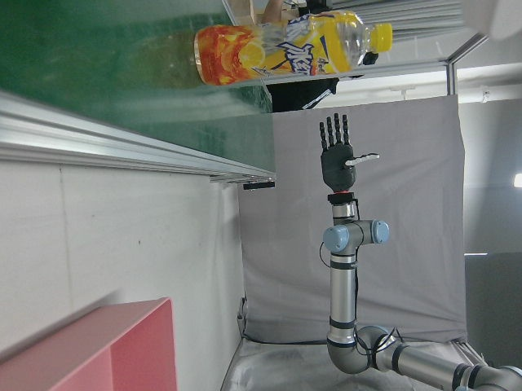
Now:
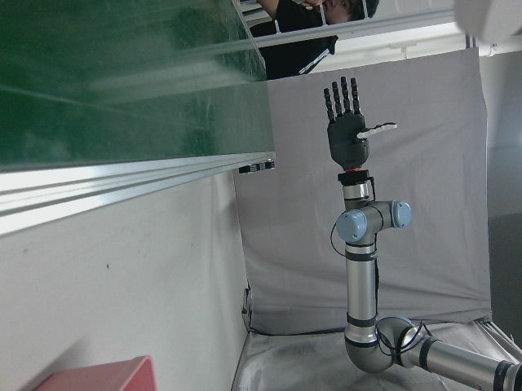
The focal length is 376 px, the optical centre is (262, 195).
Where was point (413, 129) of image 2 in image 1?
[399, 162]
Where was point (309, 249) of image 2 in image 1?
[302, 265]
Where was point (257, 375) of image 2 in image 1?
[247, 372]
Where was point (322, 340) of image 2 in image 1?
[309, 348]
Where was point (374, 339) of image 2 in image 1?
[352, 340]
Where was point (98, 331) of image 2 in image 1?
[129, 288]
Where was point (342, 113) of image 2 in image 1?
[334, 143]
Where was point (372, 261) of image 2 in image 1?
[352, 270]
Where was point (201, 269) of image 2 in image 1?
[206, 267]
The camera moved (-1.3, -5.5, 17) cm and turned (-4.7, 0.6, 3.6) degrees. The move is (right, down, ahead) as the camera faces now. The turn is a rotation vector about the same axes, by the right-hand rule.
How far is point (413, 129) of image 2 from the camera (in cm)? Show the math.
Match in image 1: (399, 162)
Lens distortion: small
Corrected for the turn = (399, 162) rotated by (4.7, -0.6, -3.6) degrees = (393, 122)
Disparity in x = 393 - 413 = -20 px
Pixels from centre = 393 - 262 = 131 px
Depth = (focal length · move right - pixels from centre · move ahead) / disparity = (376 · (-1.3) - 131 · 17) / (-20) = (-488.8 - 2227) / (-20) = -2715.8 / (-20) = 135.8 cm
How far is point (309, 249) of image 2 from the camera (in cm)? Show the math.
Match in image 1: (302, 265)
Lens distortion: small
Corrected for the turn = (302, 265) rotated by (4.7, -0.6, -3.6) degrees = (301, 231)
Disparity in y = 231 - 249 = -18 px
Pixels from centre = 231 - 195 = 36 px
Depth = (focal length · move down - pixels from centre · move ahead) / disparity = (376 · (-5.5) - 36 · 17) / (-18) = (-2068 - 612) / (-18) = -2680 / (-18) = 148.9 cm
